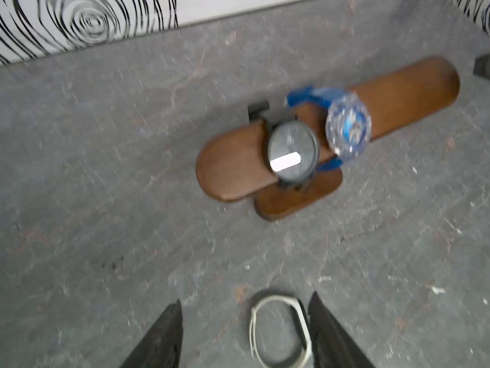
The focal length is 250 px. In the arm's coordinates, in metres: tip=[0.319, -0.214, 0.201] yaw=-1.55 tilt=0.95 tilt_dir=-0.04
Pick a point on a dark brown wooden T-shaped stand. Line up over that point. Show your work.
Dark brown wooden T-shaped stand: at (409, 89)
Going straight down, the gripper lands at: (230, 311)
Error right in the picture ≈ 0.144 m
Error up in the picture ≈ 0.155 m
Picture right, in the arm's axes = (cos(yaw), sin(yaw)) = (cos(-1.55), sin(-1.55)) = (0.021, -1.000)
Picture up, in the arm's axes = (-sin(yaw), cos(yaw)) = (1.000, 0.021)
Move = error right × picture right + error up × picture up = 0.144 × (0.021, -1.000) + 0.155 × (1.000, 0.021) = (0.158, -0.141) m
New position = tip + move = (0.319, -0.214) + (0.158, -0.141) = (0.477, -0.355) m
Distance to move = √(0.158² + (-0.141)²) = 0.212 m
Lined up to begin with (within 0.02 m)? 0.212 ≥ 0.02, so no
